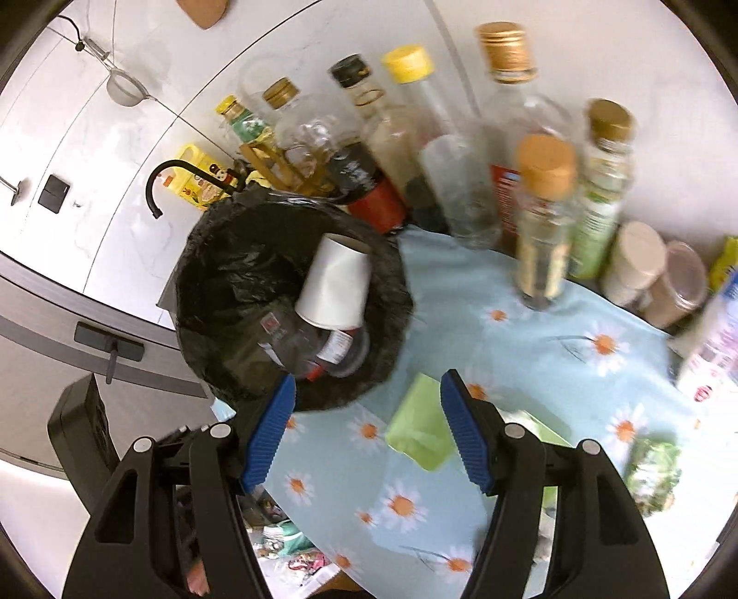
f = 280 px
How far is the green paper @ (417, 431) to the tablecloth @ (530, 350) (millimeters)? Number only. 145
Let me check the distance from the surface at (476, 391) to the surface at (172, 339). Answer in millimeters. Number only. 977
How much distance separates the camera from the tablecloth @ (530, 350) (millimeters)? Number only. 259
Check the photo: how much farther is the surface at (149, 273) than the green paper @ (417, 431) (millimeters)? Number only. 427
